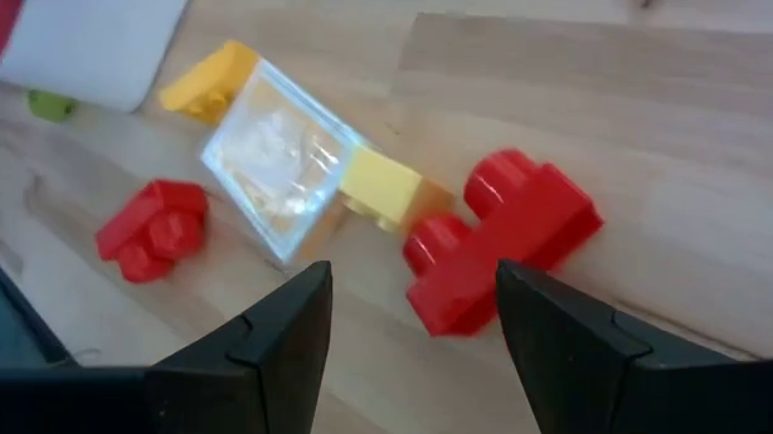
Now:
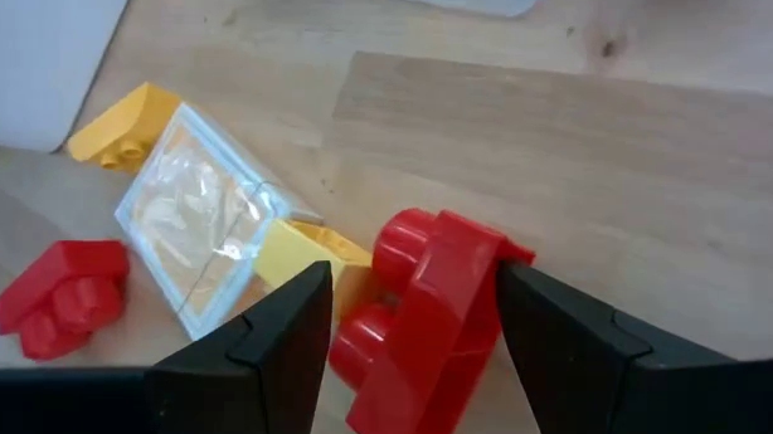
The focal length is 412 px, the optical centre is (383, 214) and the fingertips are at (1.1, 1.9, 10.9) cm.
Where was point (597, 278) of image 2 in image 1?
[638, 195]
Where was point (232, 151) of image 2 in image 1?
[311, 100]
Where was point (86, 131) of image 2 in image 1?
[178, 83]
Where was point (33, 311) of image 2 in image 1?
[128, 242]
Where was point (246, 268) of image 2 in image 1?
[325, 196]
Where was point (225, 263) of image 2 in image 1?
[306, 194]
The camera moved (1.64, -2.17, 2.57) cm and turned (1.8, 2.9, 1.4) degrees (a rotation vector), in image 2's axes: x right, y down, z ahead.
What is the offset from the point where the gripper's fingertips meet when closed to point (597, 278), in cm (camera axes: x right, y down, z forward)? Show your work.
In image 1: (638, 195)
Lens distortion: small
Corrected for the turn = (638, 195) rotated by (-1.8, -2.9, -1.4) degrees = (609, 203)
Disparity in y = 203 - 278 = -75 px
Pixels from centre = 203 - 214 = -11 px
Depth = (focal length * move down - pixels from centre * move ahead) / disparity = (412 * (-2.17) - (-11) * 2.57) / (-75) = (-894.04 - (-28.27)) / (-75) = -865.77 / (-75) = 11.5 cm
Right of the camera = (x - centre x) * depth / focal length = (597 - 383) * 11.5 / 412 = 6.0 cm
Down from the camera = (y - centre y) * depth / focal length = (278 - 214) * 11.5 / 412 = 1.8 cm
From the fingertips = (right, down, depth) - fingertips = (6.0, 1.8, 11.5) - (1.1, 1.9, 10.9) = (4.9, -0.1, 0.6) cm
If I closed now, would that point be between the fingertips? maybe
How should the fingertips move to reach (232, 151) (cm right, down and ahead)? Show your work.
In image 1: (311, 100)
Lens distortion: small
Corrected for the turn = (311, 100) rotated by (-1.8, -2.9, -1.4) degrees = (287, 115)
Disparity in x = 287 - 232 = 55 px
Pixels from centre = 287 - 383 = -96 px
Depth = (focal length * move right - pixels from centre * move ahead) / disparity = (412 * 1.64 - (-96) * 2.57) / 55 = (675.68 - (-246.72)) / 55 = 922.4 / 55 = 16.8 cm
Right of the camera = (x - centre x) * depth / focal length = (232 - 383) * 16.8 / 412 = -6.2 cm
Down from the camera = (y - centre y) * depth / focal length = (151 - 214) * 16.8 / 412 = -2.6 cm
From the fingertips = (right, down, depth) - fingertips = (-6.2, -2.6, 16.8) - (1.1, 1.9, 10.9) = (-7.3, -4.5, 5.9) cm
If I closed now, would that point be between the fingertips? no
